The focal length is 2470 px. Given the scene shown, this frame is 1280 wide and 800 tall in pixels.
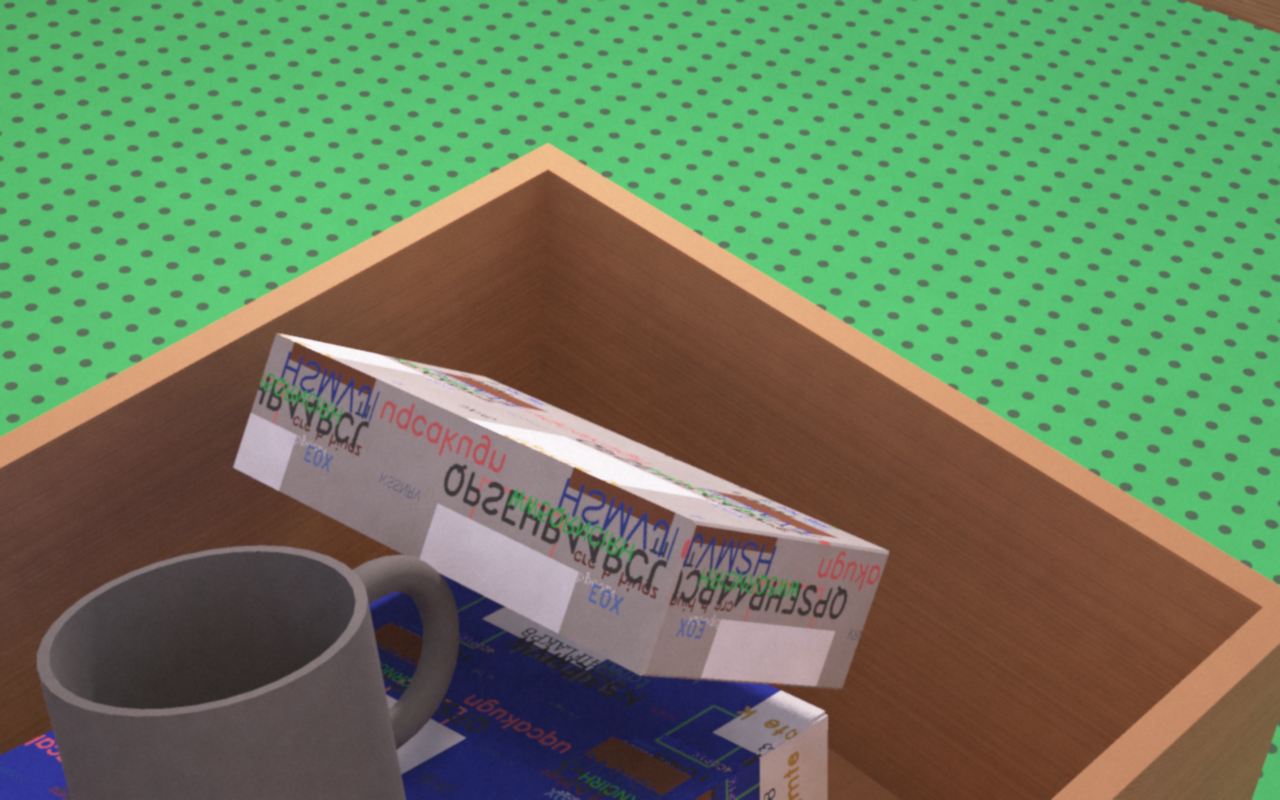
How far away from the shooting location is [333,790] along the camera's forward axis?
591mm

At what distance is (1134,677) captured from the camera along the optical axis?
72.9 cm

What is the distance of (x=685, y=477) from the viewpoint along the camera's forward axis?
0.690 meters

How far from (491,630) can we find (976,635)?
0.497ft

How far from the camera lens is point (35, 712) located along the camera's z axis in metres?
0.756

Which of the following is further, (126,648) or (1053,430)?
(1053,430)

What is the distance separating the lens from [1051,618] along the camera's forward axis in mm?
743

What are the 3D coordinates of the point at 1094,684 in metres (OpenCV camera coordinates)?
(0.137, 0.086, 0.742)

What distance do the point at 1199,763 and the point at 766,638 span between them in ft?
0.415

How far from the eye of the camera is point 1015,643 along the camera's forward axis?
75.9 centimetres

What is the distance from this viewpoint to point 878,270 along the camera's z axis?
1.069 m

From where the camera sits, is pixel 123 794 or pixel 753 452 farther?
pixel 753 452

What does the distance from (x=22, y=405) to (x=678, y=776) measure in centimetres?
39.7

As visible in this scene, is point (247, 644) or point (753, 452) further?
point (753, 452)

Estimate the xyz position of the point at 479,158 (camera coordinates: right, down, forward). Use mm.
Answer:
(-73, -109, 1114)

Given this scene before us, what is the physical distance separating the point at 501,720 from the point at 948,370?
0.369m

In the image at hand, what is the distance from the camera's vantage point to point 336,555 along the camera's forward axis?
2.743ft
